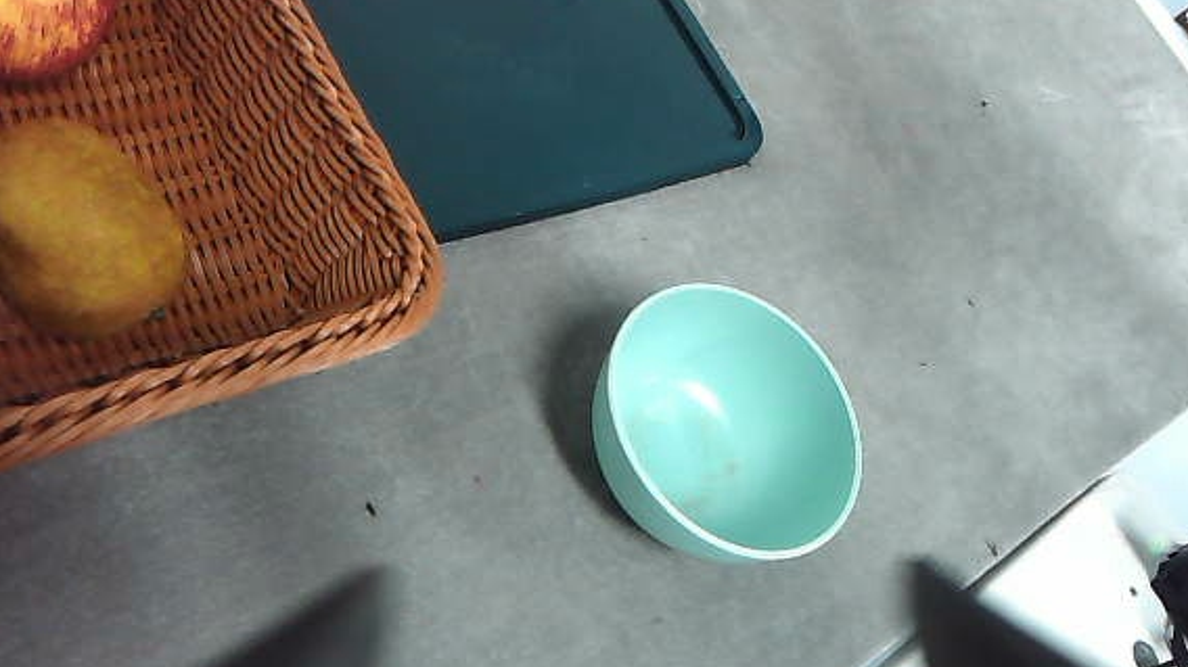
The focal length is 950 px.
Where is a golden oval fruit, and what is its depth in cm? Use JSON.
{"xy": [70, 235], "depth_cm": 28.5}
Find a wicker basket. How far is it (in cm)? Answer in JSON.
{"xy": [277, 189], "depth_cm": 36.0}
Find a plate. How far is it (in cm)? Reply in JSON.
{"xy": [517, 65], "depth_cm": 48.0}
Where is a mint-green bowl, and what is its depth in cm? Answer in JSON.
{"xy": [728, 421], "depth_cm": 44.6}
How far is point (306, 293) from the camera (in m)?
0.358
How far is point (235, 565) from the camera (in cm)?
31.6
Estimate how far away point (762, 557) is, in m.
0.357
